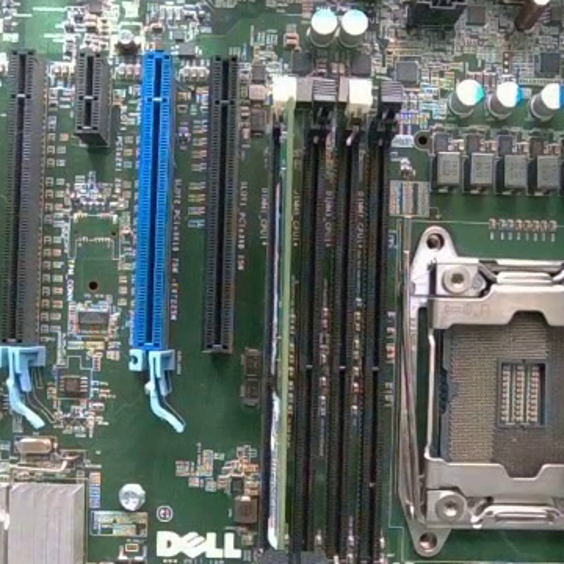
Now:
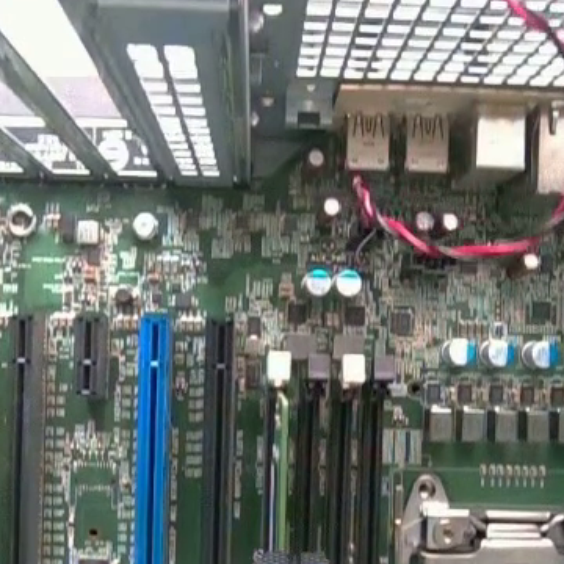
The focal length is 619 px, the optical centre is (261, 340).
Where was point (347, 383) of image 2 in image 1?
[353, 106]
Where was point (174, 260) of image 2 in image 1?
[177, 9]
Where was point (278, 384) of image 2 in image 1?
[282, 110]
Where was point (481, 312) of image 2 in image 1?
[490, 64]
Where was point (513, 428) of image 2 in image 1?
[522, 173]
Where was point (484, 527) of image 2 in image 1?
[495, 276]
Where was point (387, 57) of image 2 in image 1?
out of view
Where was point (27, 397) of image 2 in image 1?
[27, 132]
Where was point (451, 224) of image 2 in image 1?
out of view
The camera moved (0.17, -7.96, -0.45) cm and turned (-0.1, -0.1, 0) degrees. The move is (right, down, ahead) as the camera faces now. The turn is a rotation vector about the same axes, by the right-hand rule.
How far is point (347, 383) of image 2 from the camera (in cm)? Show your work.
In image 1: (353, 106)
Lens distortion: small
Without the rotation = (353, 106) rotated by (0.1, 0.1, 0) degrees = (354, 105)
Parallax in y = 105 - 383 = -278 px
Pixels from centre = 105 - 340 = -235 px
Depth = (focal length * move down - pixels from centre * move ahead) / parallax = (619 * (-7.96) - (-235) * (-0.45)) / (-278) = (-4927.24 - 105.75) / (-278) = -5032.99 / (-278) = 18.1 cm
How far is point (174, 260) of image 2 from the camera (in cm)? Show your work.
In image 1: (177, 9)
Lens distortion: small
Without the rotation = (177, 9) rotated by (0.1, 0.1, 0) degrees = (178, 8)
Parallax in y = 8 - 260 = -252 px
Pixels from centre = 8 - 340 = -332 px
Depth = (focal length * move down - pixels from centre * move ahead) / parallax = (619 * (-7.96) - (-332) * (-0.45)) / (-252) = (-4927.24 - 149.4) / (-252) = -5076.64 / (-252) = 20.1 cm
